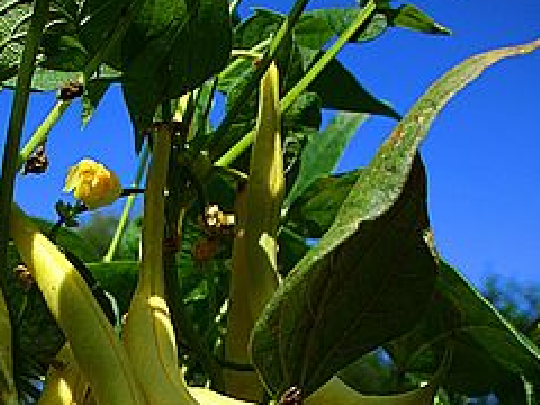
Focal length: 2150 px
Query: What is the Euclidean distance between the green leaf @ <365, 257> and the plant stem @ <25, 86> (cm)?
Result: 7.6 cm.
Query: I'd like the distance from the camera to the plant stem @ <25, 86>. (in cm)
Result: 41.2 cm.
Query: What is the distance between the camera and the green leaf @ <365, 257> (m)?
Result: 0.390 m.
